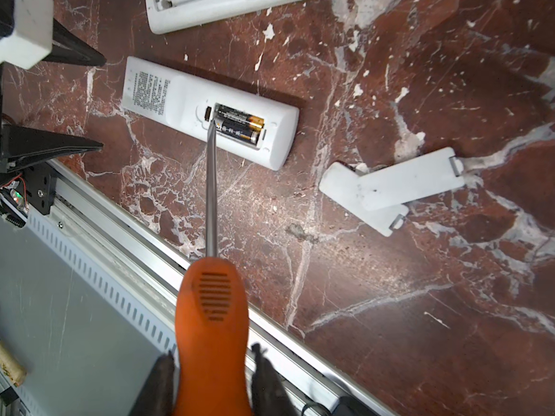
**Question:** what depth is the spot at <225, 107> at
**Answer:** ~26.0cm.

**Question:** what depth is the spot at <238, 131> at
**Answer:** ~26.1cm.

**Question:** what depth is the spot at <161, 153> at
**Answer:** ~31.8cm.

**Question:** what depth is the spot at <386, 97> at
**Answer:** ~24.0cm.

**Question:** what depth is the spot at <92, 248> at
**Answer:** ~38.5cm.

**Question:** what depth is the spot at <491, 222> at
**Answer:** ~24.0cm.

